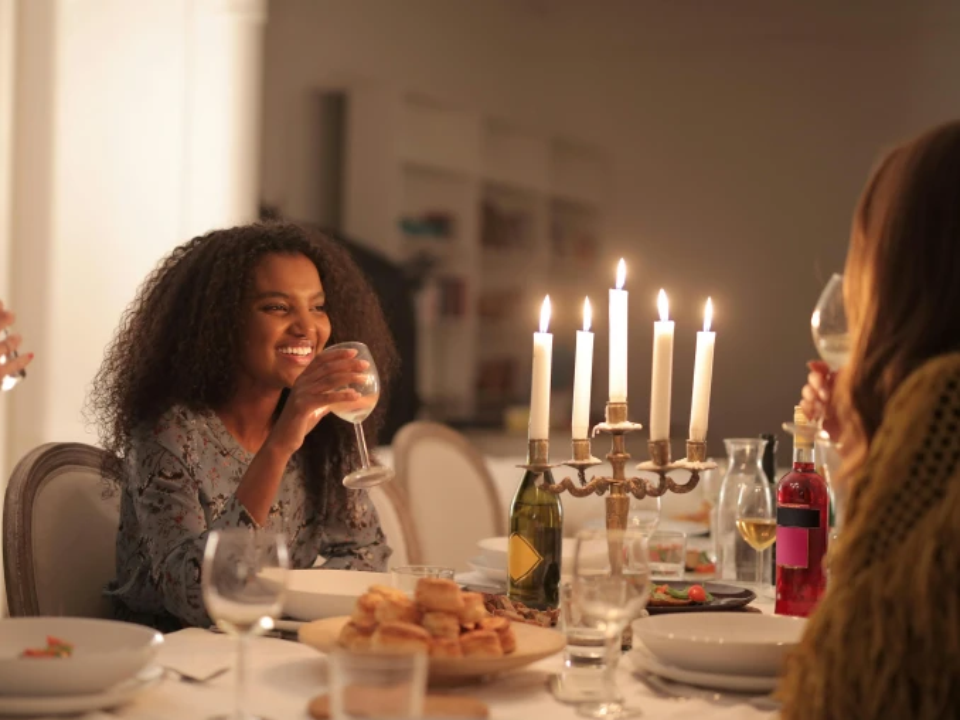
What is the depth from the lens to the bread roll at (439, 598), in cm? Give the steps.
Edges: (414, 596), (462, 596)
True size across the line of sight ≈ 4.8 cm
Apparent size = 462 - 414 = 48 px
Focal length ≈ 1280 px
Depth = focal length · true size / apparent size = 1280 · 4.8 / 48 = 128.0 cm
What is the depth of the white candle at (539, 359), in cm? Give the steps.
Edges: (545, 296), (538, 440)
True size across the line of sight ≈ 18.4 cm
Apparent size = √((545 - 538)² + (440 - 296)²) = 144 px
Depth = focal length · true size / apparent size = 1280 · 18.4 / 144 = 163.6 cm
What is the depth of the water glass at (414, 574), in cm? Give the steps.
Edges: (391, 579), (453, 579)
True size across the line of sight ≈ 7.3 cm
Apparent size = 453 - 391 = 62 px
Depth = focal length · true size / apparent size = 1280 · 7.3 / 62 = 150.7 cm
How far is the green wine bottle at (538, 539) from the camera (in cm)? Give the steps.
Edges: (534, 471), (534, 608)
True size across the line of sight ≈ 18.9 cm
Apparent size = 608 - 471 = 137 px
Depth = focal length · true size / apparent size = 1280 · 18.9 / 137 = 176.6 cm
